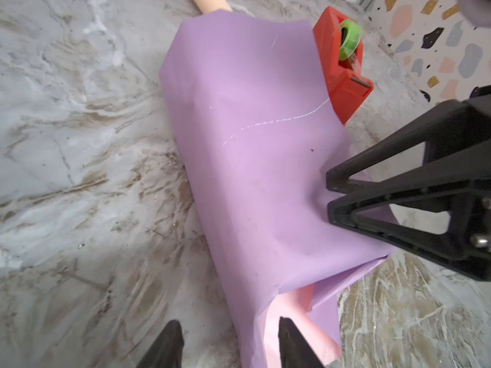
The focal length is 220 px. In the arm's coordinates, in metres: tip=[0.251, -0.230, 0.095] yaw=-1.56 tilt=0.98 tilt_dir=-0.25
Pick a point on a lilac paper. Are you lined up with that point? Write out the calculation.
Lilac paper: pixel (261, 132)
Where the gripper would land if lowered vertically: (187, 333)
Error right in the picture ≈ 0.024 m
Error up in the picture ≈ 0.116 m
Picture right, in the arm's axes = (cos(yaw), sin(yaw)) = (cos(-1.56), sin(-1.56)) = (0.011, -1.000)
Picture up, in the arm's axes = (-sin(yaw), cos(yaw)) = (1.000, 0.011)
Move = error right × picture right + error up × picture up = 0.024 × (0.011, -1.000) + 0.116 × (1.000, 0.011) = (0.116, -0.023) m
New position = tip + move = (0.251, -0.230) + (0.116, -0.023) = (0.367, -0.253) m
Length of the move = √(0.116² + (-0.023)²) = 0.118 m
Lined up (within 0.02 m)? 0.118 ≥ 0.02, so no
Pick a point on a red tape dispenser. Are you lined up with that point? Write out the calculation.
Red tape dispenser: pixel (338, 32)
Where the gripper would land if lowered vertically: (187, 333)
Error right in the picture ≈ 0.165 m
Error up in the picture ≈ 0.337 m
Picture right, in the arm's axes = (cos(yaw), sin(yaw)) = (cos(-1.56), sin(-1.56)) = (0.011, -1.000)
Picture up, in the arm's axes = (-sin(yaw), cos(yaw)) = (1.000, 0.011)
Move = error right × picture right + error up × picture up = 0.165 × (0.011, -1.000) + 0.337 × (1.000, 0.011) = (0.339, -0.161) m
New position = tip + move = (0.251, -0.230) + (0.339, -0.161) = (0.590, -0.391) m
Length of the move = √(0.339² + (-0.161)²) = 0.375 m
Lined up (within 0.02 m)? 0.375 ≥ 0.02, so no
